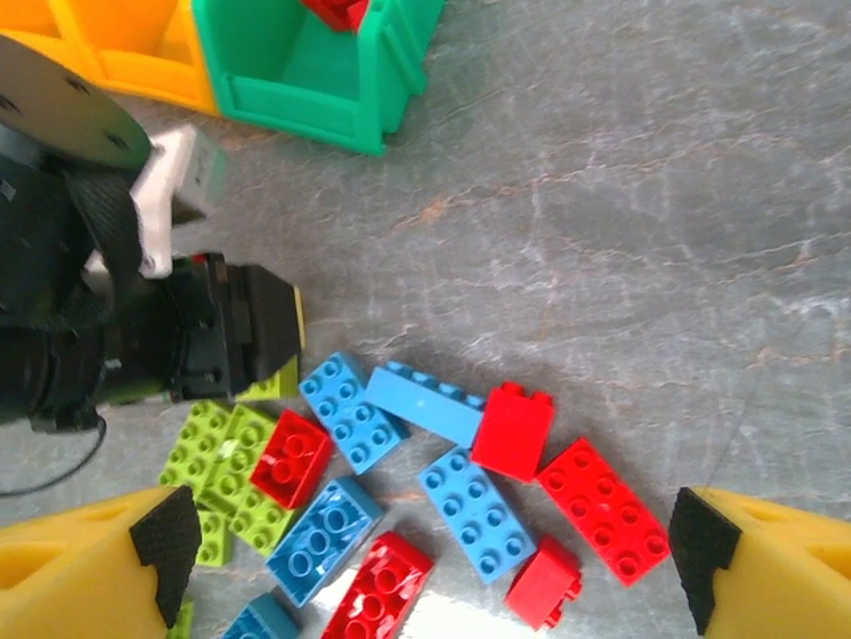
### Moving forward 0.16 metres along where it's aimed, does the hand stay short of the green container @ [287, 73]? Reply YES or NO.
YES

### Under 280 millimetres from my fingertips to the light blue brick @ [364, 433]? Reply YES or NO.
YES

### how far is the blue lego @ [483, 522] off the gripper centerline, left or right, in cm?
From here, 2.6 centimetres right.

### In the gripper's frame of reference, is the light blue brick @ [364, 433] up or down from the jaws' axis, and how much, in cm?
Move the gripper 11.2 centimetres down.

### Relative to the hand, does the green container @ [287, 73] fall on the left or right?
Left.

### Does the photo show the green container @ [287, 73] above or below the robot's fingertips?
The green container @ [287, 73] appears above the robot's fingertips in the photo.

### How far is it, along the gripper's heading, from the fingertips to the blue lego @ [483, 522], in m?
About 0.122 metres, forward only.

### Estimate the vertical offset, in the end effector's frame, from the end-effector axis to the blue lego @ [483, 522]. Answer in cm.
Shift 13.7 centimetres down.

